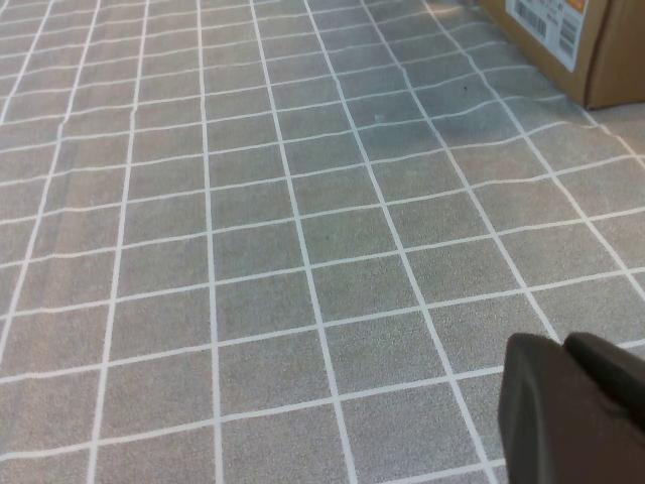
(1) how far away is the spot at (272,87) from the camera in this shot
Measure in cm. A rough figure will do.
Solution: 45 centimeters.
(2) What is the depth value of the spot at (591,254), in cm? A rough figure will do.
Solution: 30 centimeters.
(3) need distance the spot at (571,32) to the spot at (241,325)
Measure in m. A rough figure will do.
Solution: 0.28 meters.
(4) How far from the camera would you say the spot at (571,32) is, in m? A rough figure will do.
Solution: 0.39 meters.
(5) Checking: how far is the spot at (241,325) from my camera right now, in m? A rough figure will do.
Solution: 0.29 meters.
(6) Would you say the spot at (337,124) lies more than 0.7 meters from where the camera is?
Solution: Nope.
